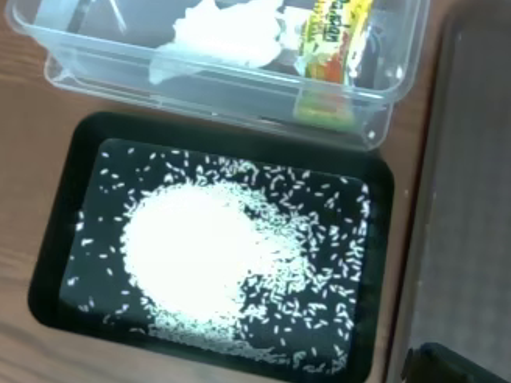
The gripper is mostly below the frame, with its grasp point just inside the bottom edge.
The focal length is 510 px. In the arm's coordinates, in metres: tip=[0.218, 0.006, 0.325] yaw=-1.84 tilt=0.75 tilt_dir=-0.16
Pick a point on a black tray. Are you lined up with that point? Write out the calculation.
Black tray: pixel (209, 139)
Spot straight below the gripper: (227, 352)
Error right in the image ≈ -0.014 m
Error up in the image ≈ 0.180 m
Image right, in the arm's axes = (cos(yaw), sin(yaw)) = (cos(-1.84), sin(-1.84)) = (-0.266, -0.964)
Image up, in the arm's axes = (-sin(yaw), cos(yaw)) = (0.964, -0.266)
Move = error right · image right + error up · image up = -0.014 · (-0.266, -0.964) + 0.180 · (0.964, -0.266) = (0.177, -0.034) m
New position = tip + move = (0.218, 0.006) + (0.177, -0.034) = (0.395, -0.028) m
Distance to move = √(0.177² + (-0.034)²) = 0.180 m
Lined up (within 0.02 m)? 0.180 ≥ 0.02, so no
